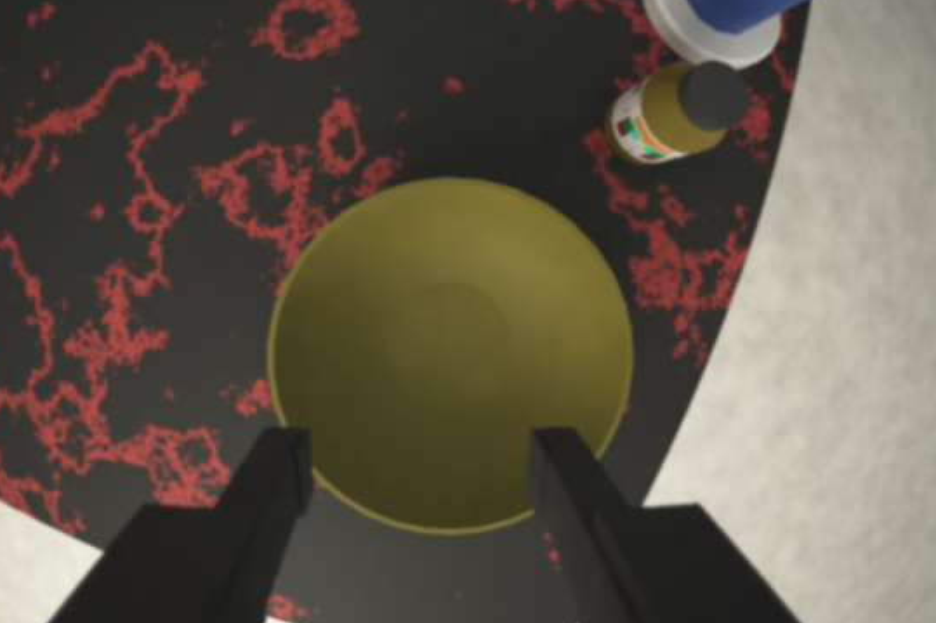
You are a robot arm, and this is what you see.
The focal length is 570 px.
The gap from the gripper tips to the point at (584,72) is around 10.0 in.
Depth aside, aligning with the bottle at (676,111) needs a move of 4.4 in right and 4.6 in up.
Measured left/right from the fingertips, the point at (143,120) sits 6.6 in left.
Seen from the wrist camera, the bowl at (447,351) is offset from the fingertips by 0.7 in right.
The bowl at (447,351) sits 12.7 in from the camera.
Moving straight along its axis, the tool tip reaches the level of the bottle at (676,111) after 3.7 in.
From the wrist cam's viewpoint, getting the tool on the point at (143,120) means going up.
